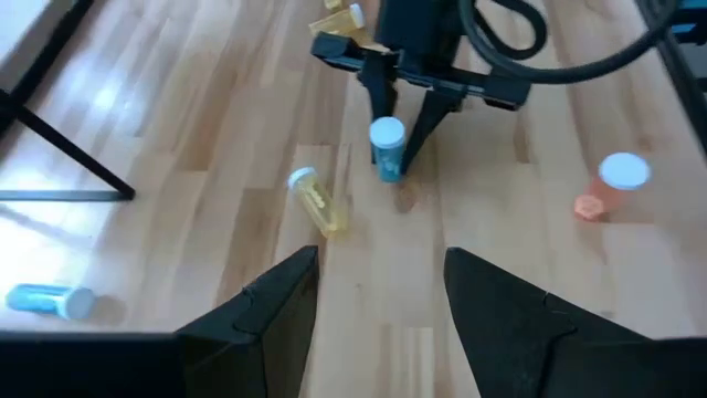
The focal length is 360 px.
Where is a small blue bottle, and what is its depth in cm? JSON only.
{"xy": [387, 127], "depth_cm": 27.6}
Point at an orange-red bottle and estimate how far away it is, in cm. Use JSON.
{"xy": [624, 169], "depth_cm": 23.5}
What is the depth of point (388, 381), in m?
0.245
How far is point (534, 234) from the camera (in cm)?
28.1
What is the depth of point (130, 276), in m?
0.306
